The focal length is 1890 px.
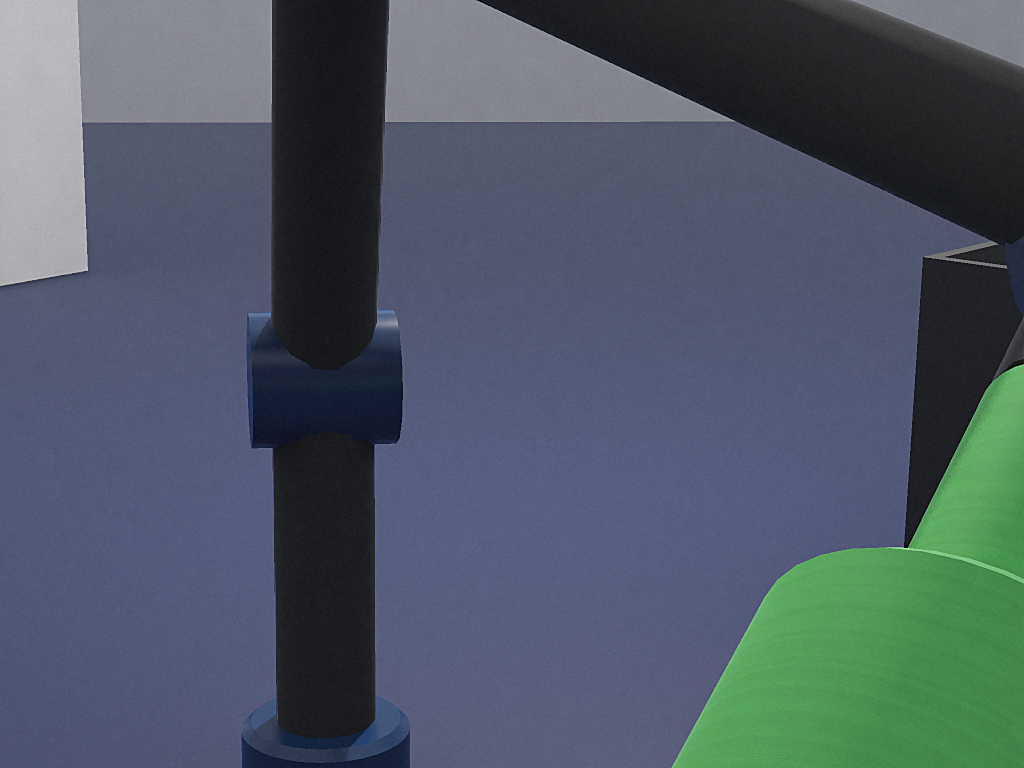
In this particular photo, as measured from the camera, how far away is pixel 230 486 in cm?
124.2

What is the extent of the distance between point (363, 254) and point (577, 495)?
0.54 metres

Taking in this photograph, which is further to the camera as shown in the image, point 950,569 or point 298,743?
point 298,743

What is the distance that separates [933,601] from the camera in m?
0.32

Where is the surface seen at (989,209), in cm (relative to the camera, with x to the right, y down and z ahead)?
(11.4, -4.2, 45.1)

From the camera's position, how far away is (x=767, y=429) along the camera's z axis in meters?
1.40

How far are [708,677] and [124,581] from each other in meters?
0.34

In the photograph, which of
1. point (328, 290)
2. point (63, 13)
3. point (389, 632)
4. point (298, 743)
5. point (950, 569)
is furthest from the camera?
point (63, 13)

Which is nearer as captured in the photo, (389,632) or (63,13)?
(389,632)

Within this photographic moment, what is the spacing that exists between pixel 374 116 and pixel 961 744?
1.423ft

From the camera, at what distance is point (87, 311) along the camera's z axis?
1.79 m

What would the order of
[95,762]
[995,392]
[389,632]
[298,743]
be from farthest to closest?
[389,632], [95,762], [298,743], [995,392]

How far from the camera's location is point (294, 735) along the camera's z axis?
0.78 meters

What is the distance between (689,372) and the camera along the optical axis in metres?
1.58

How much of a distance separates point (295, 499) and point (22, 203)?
1.25 m

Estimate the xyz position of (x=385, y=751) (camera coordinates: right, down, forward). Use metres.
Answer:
(-0.052, 0.150, 0.773)

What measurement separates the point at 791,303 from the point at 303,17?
1.28 metres

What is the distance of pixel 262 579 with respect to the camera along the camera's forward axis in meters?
1.07

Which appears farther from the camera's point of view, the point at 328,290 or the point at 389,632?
the point at 389,632

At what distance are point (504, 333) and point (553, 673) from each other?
31.89 inches

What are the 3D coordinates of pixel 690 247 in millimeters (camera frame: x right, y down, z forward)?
(209, -160, 2209)

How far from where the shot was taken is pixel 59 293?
1.88m

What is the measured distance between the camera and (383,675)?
932 mm
